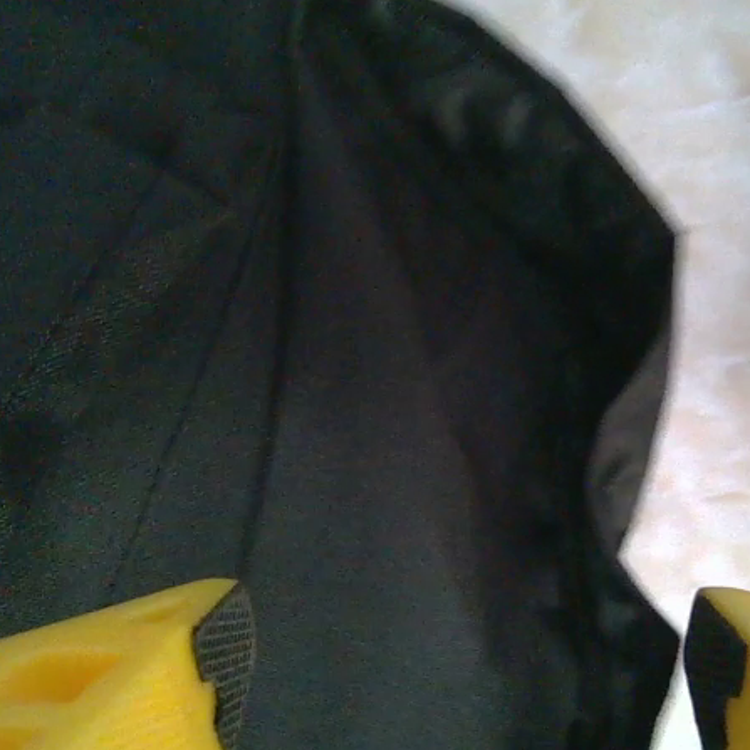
Question: Say whether the arm needs to shift left or right to align with the black bag fabric near <304, 294>.
Answer: Left.

Question: Tool tip moves 10cm along its heading. Still short of the black bag fabric near <304, 294> afterwards? (yes/no)
Answer: Yes.

